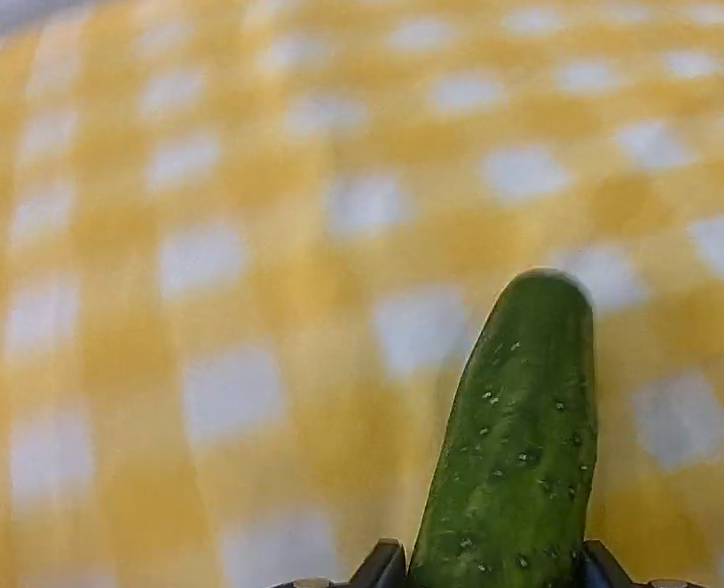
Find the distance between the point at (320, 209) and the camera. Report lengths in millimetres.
roughly 232 mm

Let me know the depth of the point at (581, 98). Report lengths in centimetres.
roughly 27.1 cm

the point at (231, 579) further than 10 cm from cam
yes

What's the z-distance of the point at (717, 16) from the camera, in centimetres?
roughly 33.1 cm

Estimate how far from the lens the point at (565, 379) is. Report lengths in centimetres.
roughly 14.8 cm

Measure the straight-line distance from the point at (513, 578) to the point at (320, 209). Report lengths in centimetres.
roughly 14.9 cm

